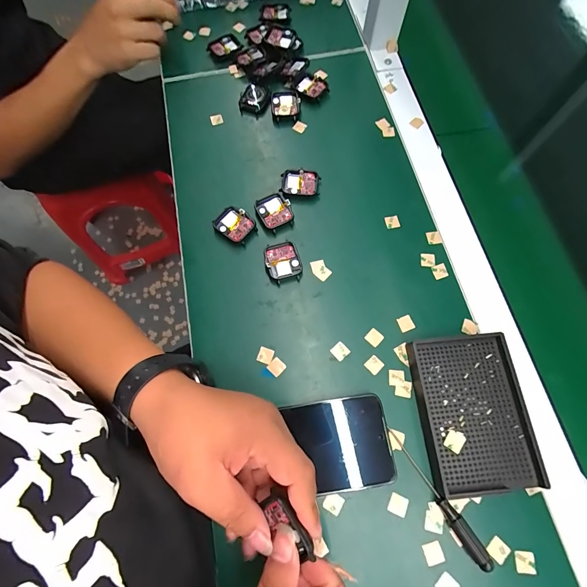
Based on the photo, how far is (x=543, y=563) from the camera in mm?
276

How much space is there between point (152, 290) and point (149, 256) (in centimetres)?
13.9

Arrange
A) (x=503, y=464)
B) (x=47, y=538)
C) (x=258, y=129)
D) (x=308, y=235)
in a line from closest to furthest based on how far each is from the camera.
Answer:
1. (x=47, y=538)
2. (x=503, y=464)
3. (x=308, y=235)
4. (x=258, y=129)

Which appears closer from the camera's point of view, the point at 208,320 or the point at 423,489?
the point at 423,489

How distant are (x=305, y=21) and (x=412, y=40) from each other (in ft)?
0.535

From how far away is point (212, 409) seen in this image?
0.236 m

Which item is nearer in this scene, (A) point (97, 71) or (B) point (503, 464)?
(B) point (503, 464)

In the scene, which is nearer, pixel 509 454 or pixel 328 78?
pixel 509 454

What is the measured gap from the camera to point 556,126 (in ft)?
2.346

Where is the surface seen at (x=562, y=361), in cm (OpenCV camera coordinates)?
(32.1, 8.1, 38.8)

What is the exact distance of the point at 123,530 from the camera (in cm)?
21.5

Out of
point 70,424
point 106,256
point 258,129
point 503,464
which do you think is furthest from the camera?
point 106,256

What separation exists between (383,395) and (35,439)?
0.276 metres

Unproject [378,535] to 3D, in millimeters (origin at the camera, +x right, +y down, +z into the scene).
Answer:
(75, 214, 288)

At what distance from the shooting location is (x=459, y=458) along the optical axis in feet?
0.962

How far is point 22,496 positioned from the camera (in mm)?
168

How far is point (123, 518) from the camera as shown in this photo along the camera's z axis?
0.219 meters

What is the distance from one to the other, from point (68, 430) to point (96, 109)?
526 mm

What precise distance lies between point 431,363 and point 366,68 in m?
0.421

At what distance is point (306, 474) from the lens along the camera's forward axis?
21.3cm

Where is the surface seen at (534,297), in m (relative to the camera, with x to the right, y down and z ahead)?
(0.290, 0.005, 0.391)

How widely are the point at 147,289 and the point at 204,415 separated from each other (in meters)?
1.009

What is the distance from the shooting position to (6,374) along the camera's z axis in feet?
0.634
